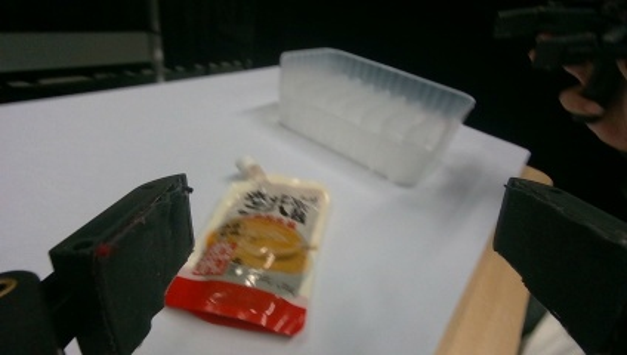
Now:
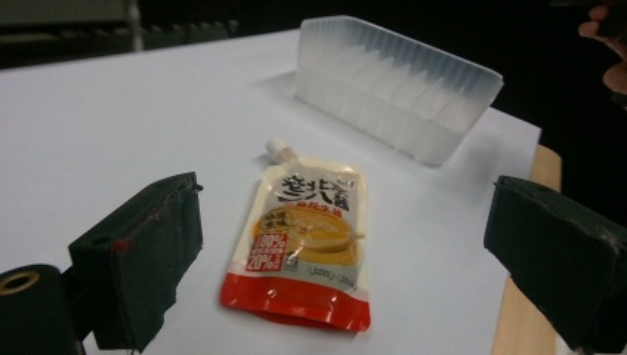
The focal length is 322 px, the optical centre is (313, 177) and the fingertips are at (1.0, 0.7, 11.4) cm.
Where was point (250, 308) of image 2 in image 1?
[190, 309]
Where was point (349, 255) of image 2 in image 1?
[296, 264]
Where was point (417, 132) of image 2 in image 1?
[389, 153]
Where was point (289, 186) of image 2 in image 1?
[251, 201]
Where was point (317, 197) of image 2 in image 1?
[275, 211]
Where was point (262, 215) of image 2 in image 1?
[219, 226]
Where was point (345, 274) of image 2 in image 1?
[287, 281]
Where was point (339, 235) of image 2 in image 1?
[288, 245]
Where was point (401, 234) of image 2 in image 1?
[358, 247]
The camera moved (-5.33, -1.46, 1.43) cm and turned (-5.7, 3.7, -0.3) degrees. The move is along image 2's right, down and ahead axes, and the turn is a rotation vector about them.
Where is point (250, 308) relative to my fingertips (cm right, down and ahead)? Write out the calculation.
In image 1: (190, 309)
Lens distortion: small
Without the rotation = (190, 309) rotated by (5.7, -3.7, 0.3) degrees = (170, 275)
Shift in x = 170 − 250 = -80 px
Pixels from centre = 170 − 313 = -143 px
Depth = (focal length × move right − pixels from centre × move ahead) / shift = (322 × (-5.33) − (-143) × 1.43) / (-80) = (-1716.26 − (-204.49)) / (-80) = -1511.77 / (-80) = 18.9 cm
Right of the camera = (x − centre x) × depth / focal length = (250 − 313) × 18.9 / 322 = -3.7 cm
Down from the camera = (y − centre y) × depth / focal length = (308 − 177) × 18.9 / 322 = 7.7 cm
From the fingertips = (right, down, depth) − fingertips = (-3.7, 7.7, 18.9) − (1.0, 0.7, 11.4) = (-4.7, 7.0, 7.5) cm
Between the fingers? no
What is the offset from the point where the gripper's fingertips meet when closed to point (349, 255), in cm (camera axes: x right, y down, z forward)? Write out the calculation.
In image 1: (296, 264)
Lens distortion: small
Without the rotation = (296, 264) rotated by (5.7, -3.7, 0.3) degrees = (275, 231)
Shift in x = 275 − 349 = -74 px
Pixels from centre = 275 − 313 = -38 px
Depth = (focal length × move right − pixels from centre × move ahead) / shift = (322 × (-5.33) − (-38) × 1.43) / (-74) = (-1716.26 − (-54.34)) / (-74) = -1661.92 / (-74) = 22.5 cm
Right of the camera = (x − centre x) × depth / focal length = (349 − 313) × 22.5 / 322 = 2.5 cm
Down from the camera = (y − centre y) × depth / focal length = (255 − 177) × 22.5 / 322 = 5.5 cm
From the fingertips = (right, down, depth) − fingertips = (2.5, 5.5, 22.5) − (1.0, 0.7, 11.4) = (1.5, 4.8, 11.1) cm
Between the fingers? no
